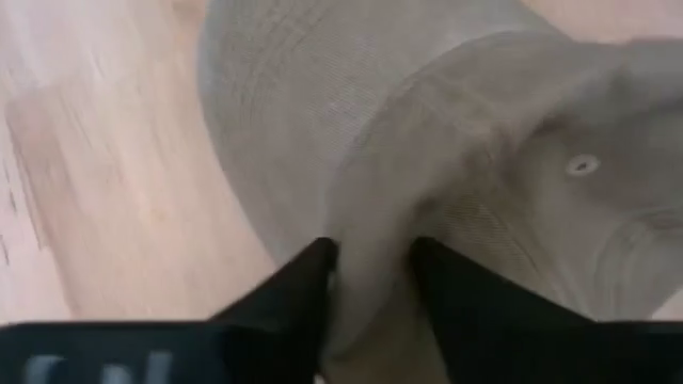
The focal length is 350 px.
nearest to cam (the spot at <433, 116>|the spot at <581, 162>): spot at <433, 116>
